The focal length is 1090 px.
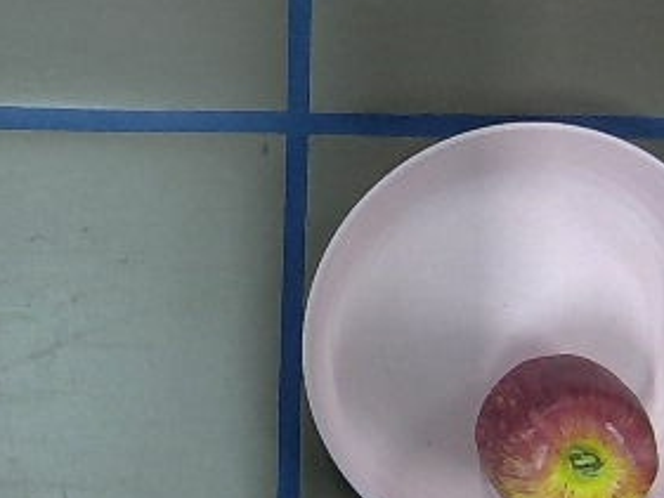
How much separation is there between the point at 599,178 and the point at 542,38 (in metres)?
0.07

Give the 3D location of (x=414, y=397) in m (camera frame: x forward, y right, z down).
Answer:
(0.521, 0.038, 0.069)

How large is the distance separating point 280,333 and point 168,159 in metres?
0.10

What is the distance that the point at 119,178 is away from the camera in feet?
1.62

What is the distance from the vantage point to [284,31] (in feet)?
1.61

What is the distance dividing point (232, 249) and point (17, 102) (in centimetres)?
11.9

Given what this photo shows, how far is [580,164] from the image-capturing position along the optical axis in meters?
0.50

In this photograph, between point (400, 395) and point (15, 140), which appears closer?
point (15, 140)

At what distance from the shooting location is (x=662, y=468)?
0.52m

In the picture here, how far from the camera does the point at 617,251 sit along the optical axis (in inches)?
20.39

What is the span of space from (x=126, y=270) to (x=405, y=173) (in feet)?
0.45

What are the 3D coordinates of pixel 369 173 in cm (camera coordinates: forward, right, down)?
(50.6, 1.7, -3.5)

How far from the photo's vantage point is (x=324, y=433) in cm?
49.5

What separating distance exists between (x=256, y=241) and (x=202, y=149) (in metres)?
0.05

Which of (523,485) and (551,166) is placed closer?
(523,485)

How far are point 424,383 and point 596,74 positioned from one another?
163 mm

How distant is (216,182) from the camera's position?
1.638ft

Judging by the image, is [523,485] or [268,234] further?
[268,234]

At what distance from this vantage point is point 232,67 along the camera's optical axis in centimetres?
49.1

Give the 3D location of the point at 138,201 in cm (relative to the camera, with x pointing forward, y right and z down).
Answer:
(49.7, -8.9, -2.2)

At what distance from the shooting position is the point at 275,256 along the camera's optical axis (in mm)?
508
